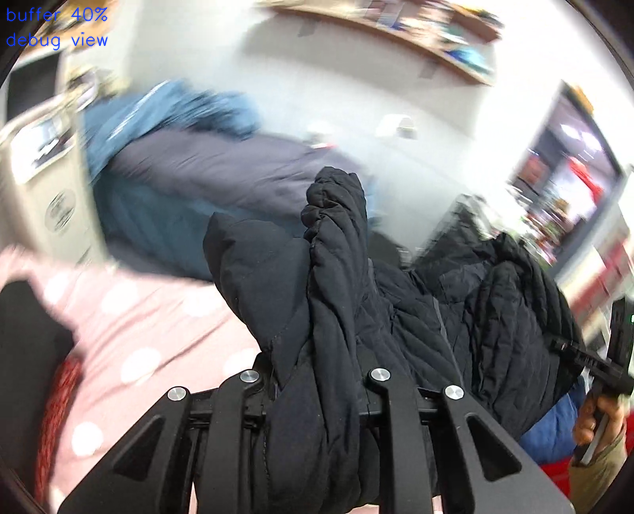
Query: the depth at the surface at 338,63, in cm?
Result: Roughly 96.8cm from the viewpoint.
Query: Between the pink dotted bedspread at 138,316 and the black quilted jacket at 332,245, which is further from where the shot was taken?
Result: The pink dotted bedspread sits farther back.
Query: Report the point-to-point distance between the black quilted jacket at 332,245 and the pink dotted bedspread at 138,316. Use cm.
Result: The distance is about 46.7cm.
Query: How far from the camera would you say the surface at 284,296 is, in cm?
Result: Approximately 9.2cm.
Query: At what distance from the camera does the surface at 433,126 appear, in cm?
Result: It's about 104.8cm away.
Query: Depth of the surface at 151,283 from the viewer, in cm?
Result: About 44.5cm from the camera.
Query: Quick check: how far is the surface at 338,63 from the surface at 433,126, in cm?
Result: Roughly 62.5cm.
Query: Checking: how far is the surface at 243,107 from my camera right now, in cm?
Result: 111.8cm.
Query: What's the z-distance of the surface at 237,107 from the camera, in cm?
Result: 108.2cm.
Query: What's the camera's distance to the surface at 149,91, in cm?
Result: 87.8cm.
